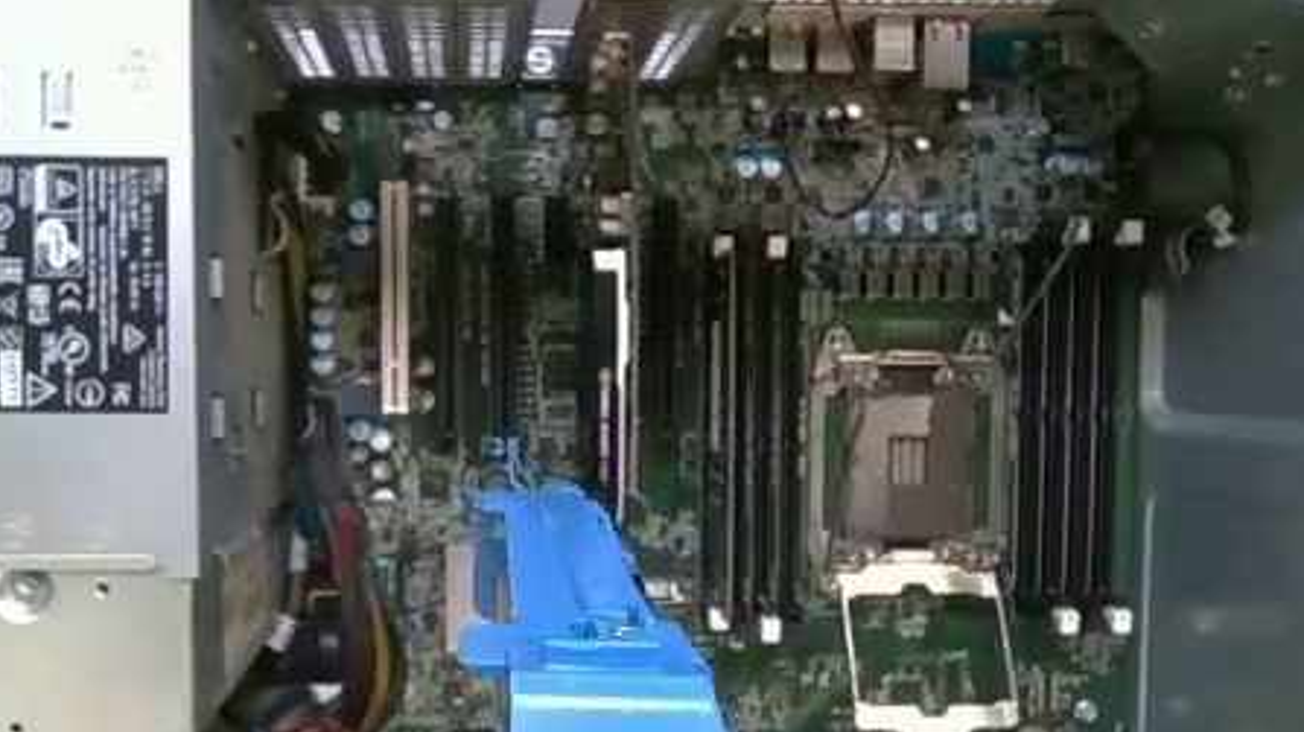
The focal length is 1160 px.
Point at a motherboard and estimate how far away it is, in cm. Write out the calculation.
Position in the image: (809, 313)
Endpoints: (345, 431), (1130, 431)
Span in pixels = 1130 - 345 = 785 px
Physical span: about 30.7 cm
Depth = focal length * physical span / span in pixels = 1160 * 30.7 / 785 = 45.4 cm
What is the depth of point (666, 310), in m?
0.438
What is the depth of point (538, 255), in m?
0.441
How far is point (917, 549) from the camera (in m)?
0.449
